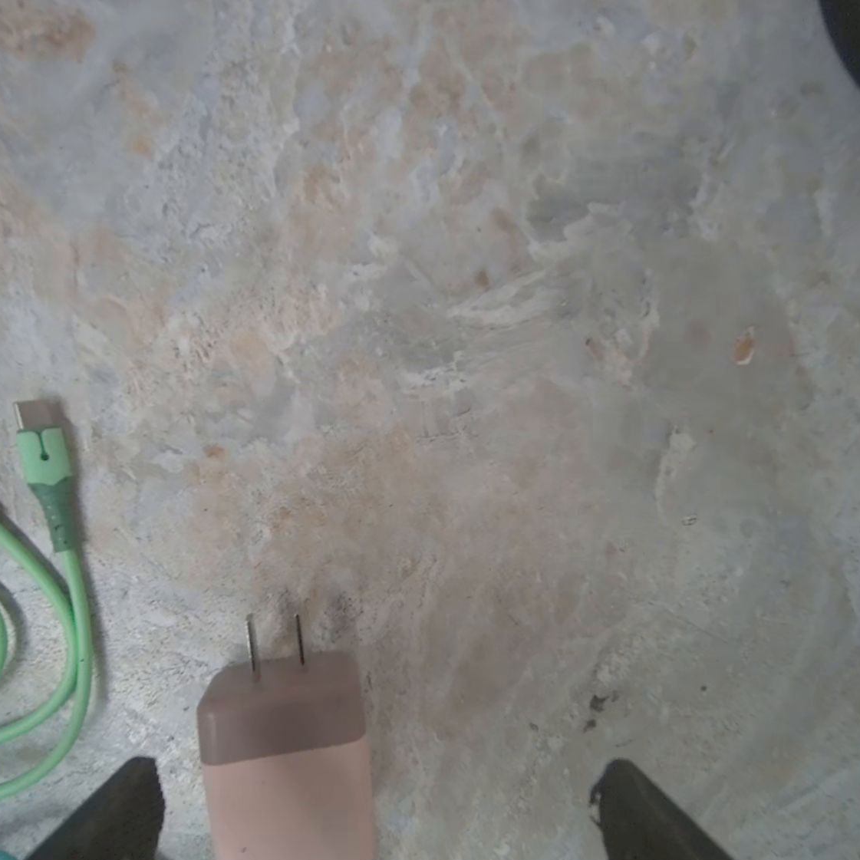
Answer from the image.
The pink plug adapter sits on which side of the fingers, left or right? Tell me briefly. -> Should be left.
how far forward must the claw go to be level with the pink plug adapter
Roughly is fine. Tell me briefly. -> 3 centimetres more.
